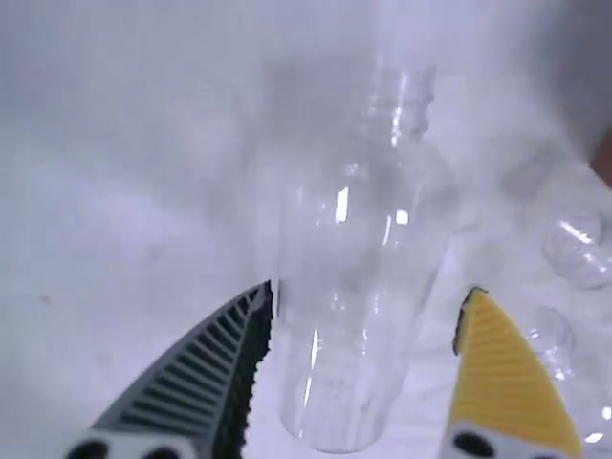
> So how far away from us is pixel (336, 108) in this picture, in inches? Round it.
5 in
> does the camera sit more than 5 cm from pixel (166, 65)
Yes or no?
yes
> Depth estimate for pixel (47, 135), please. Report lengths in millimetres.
128 mm
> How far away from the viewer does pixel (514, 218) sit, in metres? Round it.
0.14 m
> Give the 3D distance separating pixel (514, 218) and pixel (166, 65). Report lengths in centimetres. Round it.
11 cm
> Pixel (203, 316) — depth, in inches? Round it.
7 in
